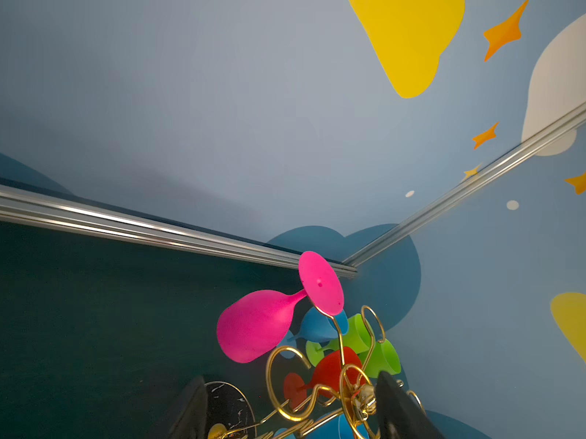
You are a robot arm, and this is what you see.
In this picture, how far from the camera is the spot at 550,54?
approximately 18.3 inches
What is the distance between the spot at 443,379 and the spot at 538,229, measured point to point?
approximately 18.1 inches
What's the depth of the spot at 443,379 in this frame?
approximately 27.3 inches
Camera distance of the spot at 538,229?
approximately 25.4 inches
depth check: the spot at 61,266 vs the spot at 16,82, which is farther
the spot at 61,266
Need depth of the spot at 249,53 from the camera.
approximately 12.1 inches
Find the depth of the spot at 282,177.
approximately 19.3 inches
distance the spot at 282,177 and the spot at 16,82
approximately 13.7 inches
